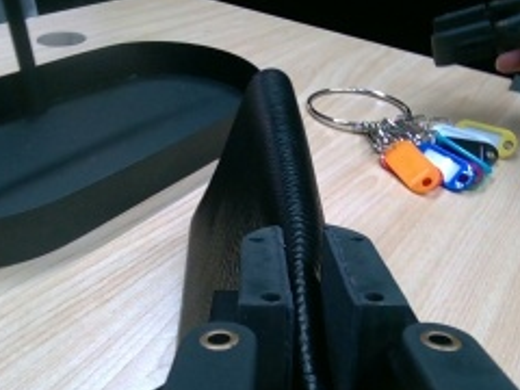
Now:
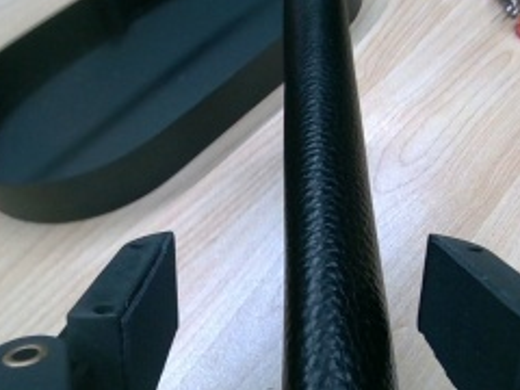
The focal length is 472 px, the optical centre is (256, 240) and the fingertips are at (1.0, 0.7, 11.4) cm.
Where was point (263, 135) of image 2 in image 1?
[166, 215]
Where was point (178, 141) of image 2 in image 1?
[84, 208]
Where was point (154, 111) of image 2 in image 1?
[62, 183]
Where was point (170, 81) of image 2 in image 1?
[80, 160]
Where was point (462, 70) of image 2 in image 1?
[339, 185]
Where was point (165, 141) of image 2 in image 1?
[71, 205]
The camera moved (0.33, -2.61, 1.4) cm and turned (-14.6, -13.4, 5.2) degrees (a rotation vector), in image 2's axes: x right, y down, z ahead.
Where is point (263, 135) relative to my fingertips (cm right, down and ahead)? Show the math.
Same point in image 1: (166, 215)
Lens distortion: small
Without the rotation = (166, 215) rotated by (14.6, 13.4, -5.2) degrees = (269, 95)
Disparity in y = 95 - 135 = -40 px
Pixels from centre = 95 - 240 = -145 px
Depth = (focal length × move down - pixels from centre × move ahead) / disparity = (472 × (-2.61) - (-145) × 1.4) / (-40) = (-1231.92 - (-203)) / (-40) = -1028.92 / (-40) = 25.7 cm
Right of the camera = (x - centre x) × depth / focal length = (263 - 256) × 25.7 / 472 = 0.4 cm
Down from the camera = (y - centre y) × depth / focal length = (135 - 240) × 25.7 / 472 = -5.7 cm
Offset = (right, down, depth) - fingertips = (0.4, -5.7, 25.7) - (1.0, 0.7, 11.4) = (-0.6, -6.4, 14.3) cm
If I closed now, would that point be between the fingertips? no
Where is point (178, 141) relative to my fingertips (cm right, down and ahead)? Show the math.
Same point in image 1: (84, 208)
Lens distortion: small
Without the rotation = (84, 208) rotated by (14.6, 13.4, -5.2) degrees = (189, 98)
Disparity in y = 98 - 141 = -43 px
Pixels from centre = 98 - 240 = -142 px
Depth = (focal length × move down - pixels from centre × move ahead) / disparity = (472 × (-2.61) - (-142) × 1.4) / (-43) = (-1231.92 - (-198.8)) / (-43) = -1033.12 / (-43) = 24.0 cm
Right of the camera = (x - centre x) × depth / focal length = (178 - 256) × 24.0 / 472 = -4.0 cm
Down from the camera = (y - centre y) × depth / focal length = (141 - 240) × 24.0 / 472 = -5.0 cm
Offset = (right, down, depth) - fingertips = (-4.0, -5.0, 24.0) - (1.0, 0.7, 11.4) = (-5.0, -5.7, 12.6) cm
If I closed now, would that point be between the fingertips? no
